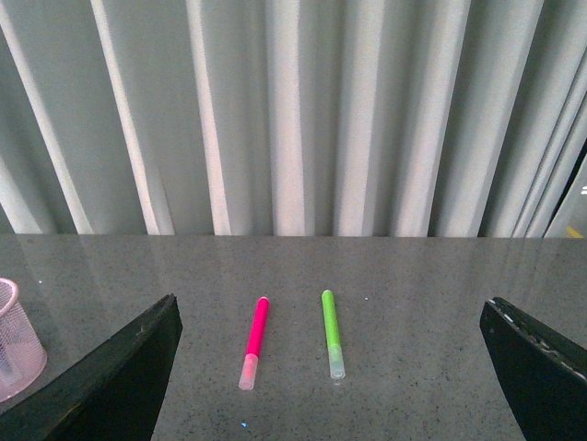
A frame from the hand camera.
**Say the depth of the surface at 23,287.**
It's about 546 mm away.

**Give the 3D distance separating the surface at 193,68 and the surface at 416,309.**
475 mm

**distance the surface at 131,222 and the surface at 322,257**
Looks like 387 mm.

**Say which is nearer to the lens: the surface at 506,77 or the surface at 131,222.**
I'd say the surface at 506,77.

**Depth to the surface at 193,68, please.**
551 mm from the camera.

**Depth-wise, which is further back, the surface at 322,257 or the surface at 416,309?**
The farther one is the surface at 322,257.

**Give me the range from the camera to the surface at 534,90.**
540 mm from the camera.

